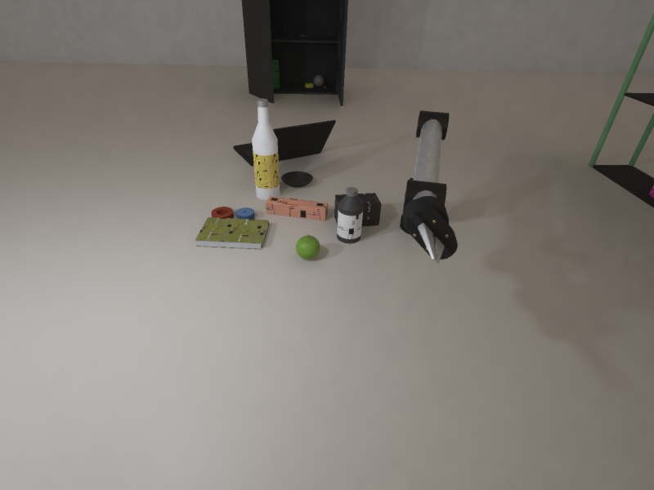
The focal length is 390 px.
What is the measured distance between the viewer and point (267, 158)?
3.881ft

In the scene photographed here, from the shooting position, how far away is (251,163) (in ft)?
4.796

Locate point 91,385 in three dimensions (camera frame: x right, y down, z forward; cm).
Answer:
(-41.0, 24.4, 68.6)

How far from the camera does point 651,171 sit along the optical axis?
154.4 centimetres

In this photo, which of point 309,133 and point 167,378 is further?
point 309,133

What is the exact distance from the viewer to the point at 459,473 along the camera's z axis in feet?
1.909

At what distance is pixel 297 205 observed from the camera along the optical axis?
3.797 feet

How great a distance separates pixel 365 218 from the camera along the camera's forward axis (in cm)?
113.0

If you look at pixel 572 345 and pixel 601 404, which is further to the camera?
pixel 572 345

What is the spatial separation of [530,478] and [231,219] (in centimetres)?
88.8

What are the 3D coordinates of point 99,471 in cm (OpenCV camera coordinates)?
(-32.9, 32.7, 56.9)

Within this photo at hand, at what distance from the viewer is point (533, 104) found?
2.344m

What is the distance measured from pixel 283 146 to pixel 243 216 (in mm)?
427

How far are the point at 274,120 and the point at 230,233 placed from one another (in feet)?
3.479

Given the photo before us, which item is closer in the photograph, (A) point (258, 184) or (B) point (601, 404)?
(B) point (601, 404)

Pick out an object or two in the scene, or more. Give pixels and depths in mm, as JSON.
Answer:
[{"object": "bottle", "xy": [265, 155], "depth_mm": 1176}, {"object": "box", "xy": [297, 208], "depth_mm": 1159}]

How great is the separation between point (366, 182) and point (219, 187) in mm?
506

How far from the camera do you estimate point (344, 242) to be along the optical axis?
1.072 meters
